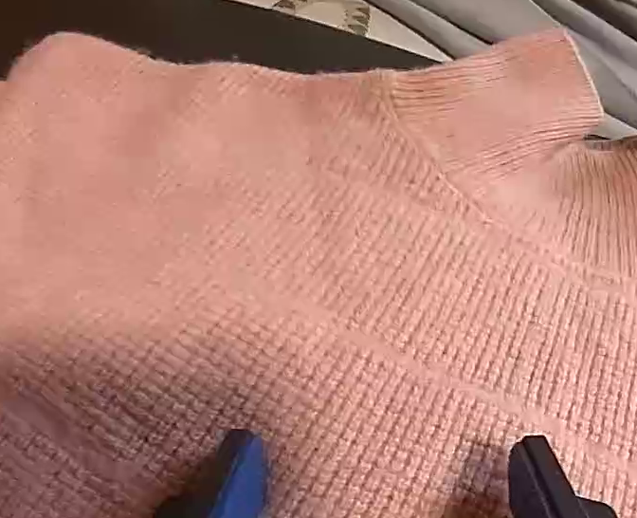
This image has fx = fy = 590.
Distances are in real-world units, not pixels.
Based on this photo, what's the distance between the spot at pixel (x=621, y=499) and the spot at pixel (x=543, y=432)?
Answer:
Measured in 3D, the distance from the spot at pixel (x=621, y=499) to the spot at pixel (x=543, y=432) is 2.7 centimeters.
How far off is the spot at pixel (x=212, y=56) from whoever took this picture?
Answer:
Measured from the camera, the spot at pixel (x=212, y=56) is 28.4 centimeters away.
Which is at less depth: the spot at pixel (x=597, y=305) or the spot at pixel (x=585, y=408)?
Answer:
Of the spot at pixel (x=597, y=305) and the spot at pixel (x=585, y=408), the camera is closer to the spot at pixel (x=585, y=408).
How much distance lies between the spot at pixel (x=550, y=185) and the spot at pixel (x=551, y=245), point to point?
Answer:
The straight-line distance between the spot at pixel (x=550, y=185) and the spot at pixel (x=551, y=245) is 3.1 centimeters.
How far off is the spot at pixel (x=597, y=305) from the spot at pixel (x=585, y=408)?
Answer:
The direct distance between the spot at pixel (x=585, y=408) and the spot at pixel (x=597, y=305) works out to 4.0 centimeters.
